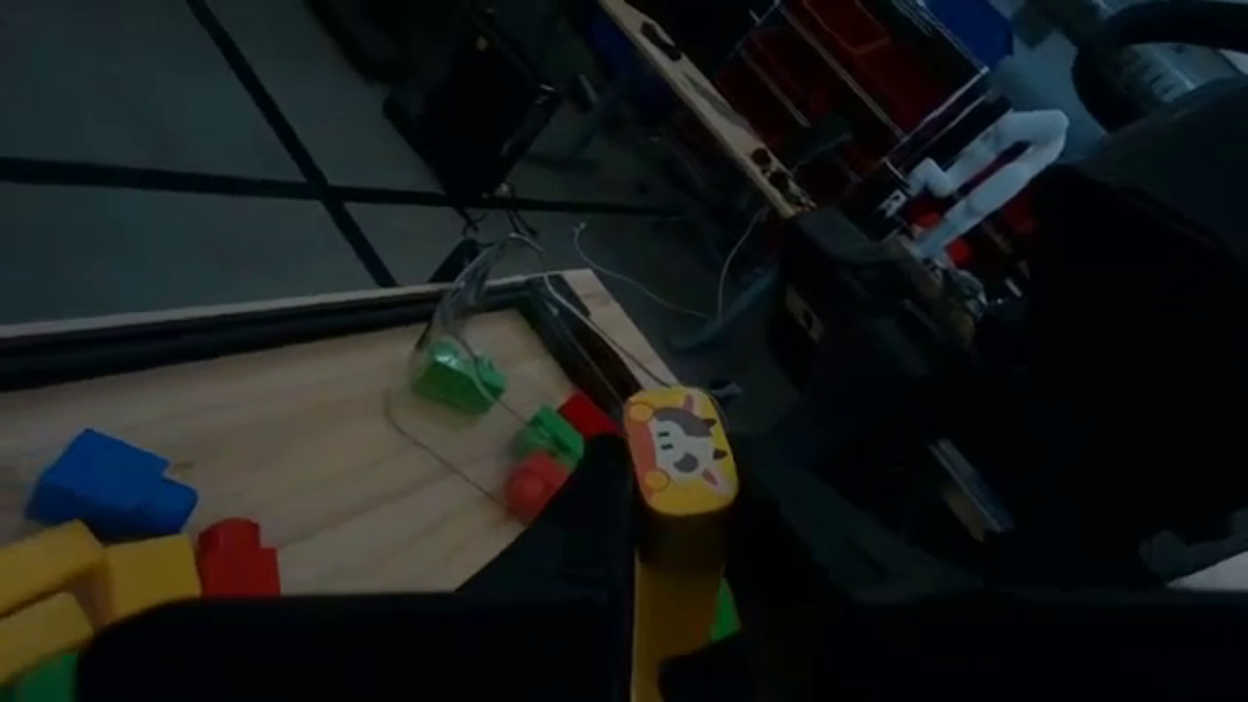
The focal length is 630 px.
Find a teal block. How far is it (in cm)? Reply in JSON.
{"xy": [449, 381], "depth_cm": 48.6}
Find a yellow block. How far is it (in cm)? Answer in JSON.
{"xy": [59, 554], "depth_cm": 27.0}
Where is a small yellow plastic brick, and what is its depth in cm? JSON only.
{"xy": [45, 630], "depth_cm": 25.2}
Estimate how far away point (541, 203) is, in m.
2.746
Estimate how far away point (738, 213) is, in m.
3.697
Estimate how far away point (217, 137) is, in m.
1.727
